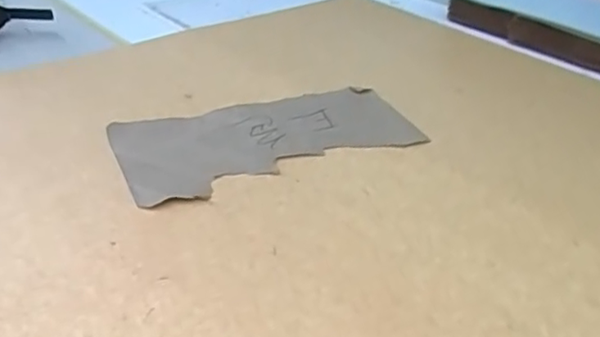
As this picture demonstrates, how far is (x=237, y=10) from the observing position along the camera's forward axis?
3.351 feet

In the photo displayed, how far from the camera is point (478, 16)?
0.890 metres

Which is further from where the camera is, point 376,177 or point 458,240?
point 376,177

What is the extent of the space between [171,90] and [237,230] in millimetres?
259

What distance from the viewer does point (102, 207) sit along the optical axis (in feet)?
1.587

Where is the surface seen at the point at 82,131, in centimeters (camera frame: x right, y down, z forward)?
(-21.5, -3.6, 58.8)

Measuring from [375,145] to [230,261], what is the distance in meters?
0.215

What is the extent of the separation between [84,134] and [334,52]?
38.7 centimetres

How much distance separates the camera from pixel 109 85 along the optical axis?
681 mm

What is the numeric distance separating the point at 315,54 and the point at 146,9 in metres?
0.274

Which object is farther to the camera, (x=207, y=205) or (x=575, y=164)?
(x=575, y=164)

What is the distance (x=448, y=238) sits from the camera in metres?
0.474

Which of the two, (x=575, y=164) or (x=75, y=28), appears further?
(x=75, y=28)

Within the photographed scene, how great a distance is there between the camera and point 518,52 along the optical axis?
84.8 cm

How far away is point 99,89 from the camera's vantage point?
26.43 inches

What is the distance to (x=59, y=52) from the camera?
0.804 meters

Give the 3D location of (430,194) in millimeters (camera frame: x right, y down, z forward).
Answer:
(114, 23, 522)

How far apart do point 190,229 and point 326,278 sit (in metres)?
0.116

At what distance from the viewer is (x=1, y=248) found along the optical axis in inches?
17.14

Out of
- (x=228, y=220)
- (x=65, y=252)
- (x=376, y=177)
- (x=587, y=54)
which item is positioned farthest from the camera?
(x=587, y=54)

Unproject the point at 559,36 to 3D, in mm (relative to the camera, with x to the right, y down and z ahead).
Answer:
(352, -179, 806)

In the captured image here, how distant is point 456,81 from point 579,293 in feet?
1.264

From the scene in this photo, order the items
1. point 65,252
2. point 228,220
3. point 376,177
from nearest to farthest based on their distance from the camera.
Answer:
1. point 65,252
2. point 228,220
3. point 376,177
